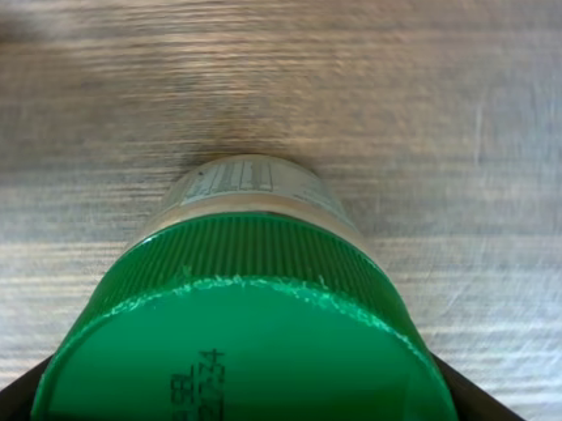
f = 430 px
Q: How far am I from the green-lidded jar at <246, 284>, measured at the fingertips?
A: Estimated at 4.5 centimetres.
